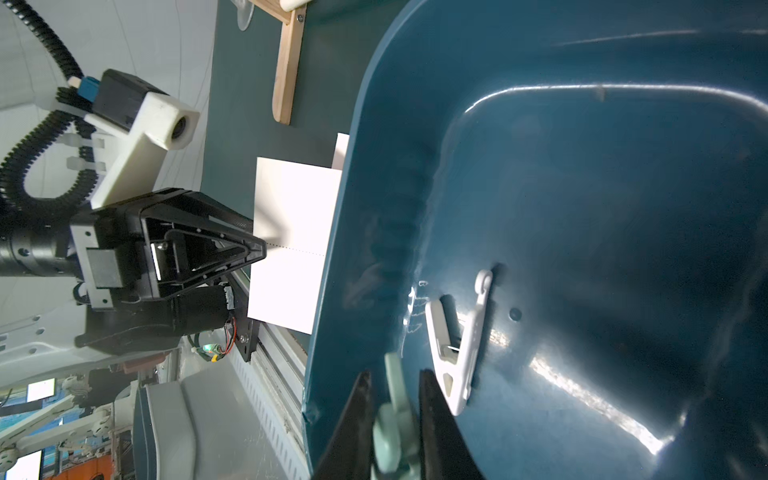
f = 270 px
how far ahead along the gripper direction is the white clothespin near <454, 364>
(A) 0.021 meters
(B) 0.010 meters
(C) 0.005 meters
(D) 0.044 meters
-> (D)
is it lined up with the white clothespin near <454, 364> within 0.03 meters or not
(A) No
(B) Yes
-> (A)
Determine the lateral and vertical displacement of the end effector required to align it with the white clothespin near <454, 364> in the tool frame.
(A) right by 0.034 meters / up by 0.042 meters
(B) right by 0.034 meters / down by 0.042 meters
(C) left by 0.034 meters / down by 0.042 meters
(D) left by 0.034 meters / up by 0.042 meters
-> (B)
